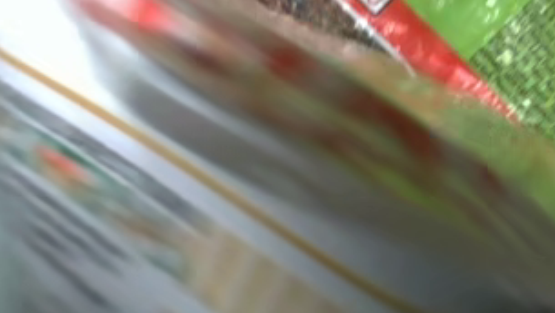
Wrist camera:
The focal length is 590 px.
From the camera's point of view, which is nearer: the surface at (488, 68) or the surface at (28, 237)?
surface at (28, 237)

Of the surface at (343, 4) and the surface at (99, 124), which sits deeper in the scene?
surface at (343, 4)

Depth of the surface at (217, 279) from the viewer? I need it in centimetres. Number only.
9.3

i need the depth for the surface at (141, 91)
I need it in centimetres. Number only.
10.0

